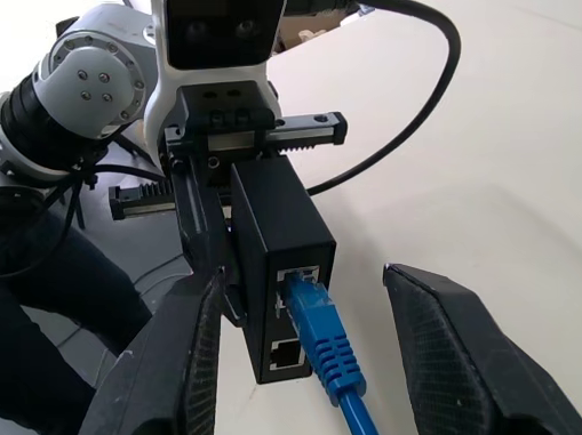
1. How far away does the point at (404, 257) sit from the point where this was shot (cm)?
28.2 cm
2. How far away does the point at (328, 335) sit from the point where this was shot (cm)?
11.0 cm
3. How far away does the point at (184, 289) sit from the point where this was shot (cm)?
8.0 cm
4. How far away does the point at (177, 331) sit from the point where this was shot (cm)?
6.8 cm
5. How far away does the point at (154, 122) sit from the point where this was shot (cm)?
19.1 cm
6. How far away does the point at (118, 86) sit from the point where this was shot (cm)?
23.1 cm
